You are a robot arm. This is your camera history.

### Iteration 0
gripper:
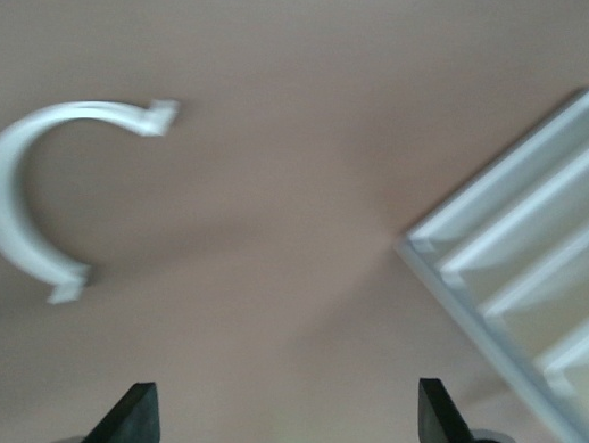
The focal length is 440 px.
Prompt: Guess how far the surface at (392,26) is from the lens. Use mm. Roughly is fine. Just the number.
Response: 386

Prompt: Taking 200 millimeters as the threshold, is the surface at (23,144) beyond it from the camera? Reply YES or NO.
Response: YES.

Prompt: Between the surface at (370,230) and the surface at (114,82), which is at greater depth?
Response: surface at (370,230)


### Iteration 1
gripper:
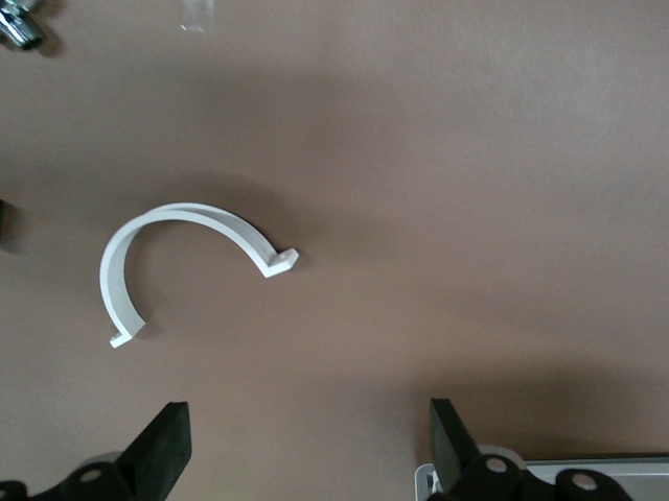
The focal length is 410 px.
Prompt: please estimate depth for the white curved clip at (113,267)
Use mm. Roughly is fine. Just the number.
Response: 354


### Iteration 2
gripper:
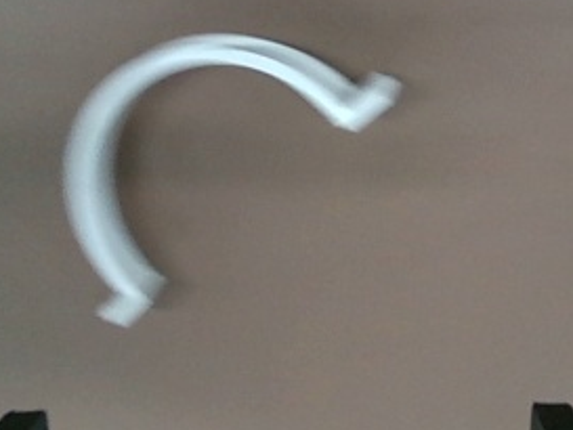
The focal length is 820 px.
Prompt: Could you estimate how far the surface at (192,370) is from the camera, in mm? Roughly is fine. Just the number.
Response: 489

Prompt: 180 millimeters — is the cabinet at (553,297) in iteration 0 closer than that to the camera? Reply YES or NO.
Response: NO.

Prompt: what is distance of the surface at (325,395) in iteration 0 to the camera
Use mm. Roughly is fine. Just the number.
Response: 554

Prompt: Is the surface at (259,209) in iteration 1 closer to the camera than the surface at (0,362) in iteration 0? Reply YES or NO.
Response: YES.

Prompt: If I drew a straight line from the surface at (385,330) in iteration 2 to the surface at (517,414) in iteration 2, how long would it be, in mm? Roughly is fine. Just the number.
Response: 88

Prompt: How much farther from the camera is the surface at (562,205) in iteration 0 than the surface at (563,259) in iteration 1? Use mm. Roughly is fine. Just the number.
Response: 65

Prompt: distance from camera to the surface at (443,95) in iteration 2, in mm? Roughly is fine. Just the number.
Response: 387

